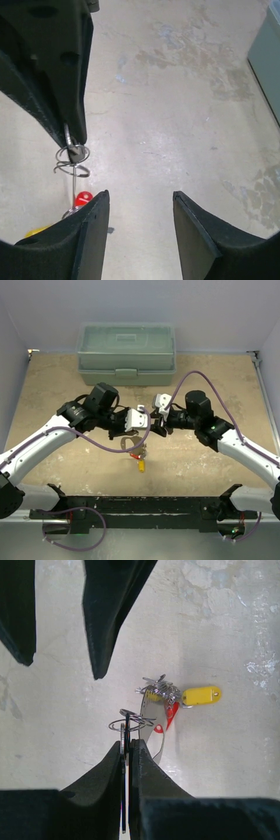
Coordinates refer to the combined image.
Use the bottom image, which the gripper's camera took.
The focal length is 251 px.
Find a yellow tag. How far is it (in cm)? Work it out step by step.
Location: (201, 695)
Opposite edges: (181, 698), (221, 693)
Span in the image = sqrt((221 - 181)**2 + (698 - 693)**2) = 40 px
Physical span ~ 4.9 cm
Distance from the camera = focal length * physical span / span in the image = 251 * 4.9 / 40 = 30.7 cm
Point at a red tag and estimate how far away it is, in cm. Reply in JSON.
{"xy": [171, 714], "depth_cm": 32.0}
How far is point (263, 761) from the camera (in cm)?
30.7
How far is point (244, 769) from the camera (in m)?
0.31
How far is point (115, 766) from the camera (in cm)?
10.0
